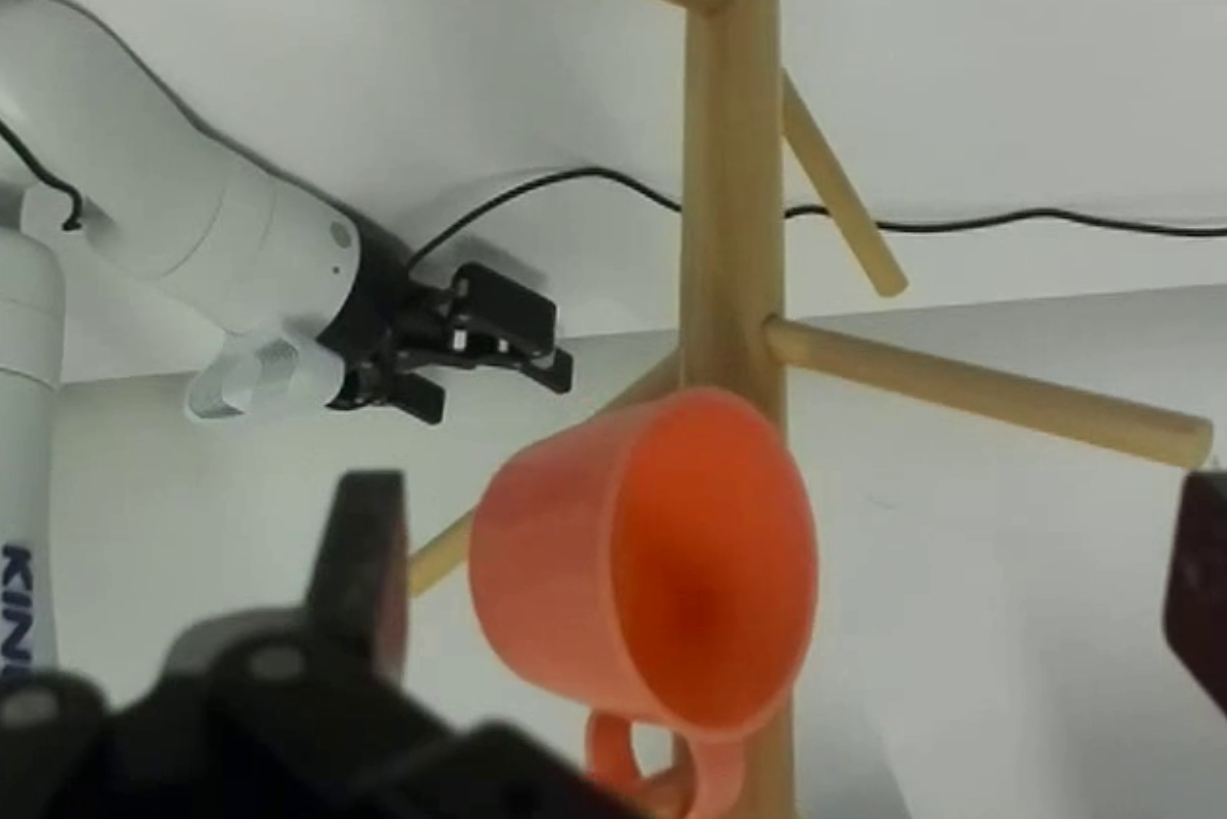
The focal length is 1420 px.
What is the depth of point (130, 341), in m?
0.868
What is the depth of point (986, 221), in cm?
68.2
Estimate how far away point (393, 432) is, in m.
0.866
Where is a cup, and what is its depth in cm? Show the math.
Location: (618, 566)
Edge pixels: (550, 437), (775, 711)
Size in pixels = √((775 - 550)² + (711 - 437)²) = 355 px
Actual size ≈ 6.2 cm
Depth = focal length · actual size / size in pixels = 1420 · 6.2 / 355 = 24.8 cm
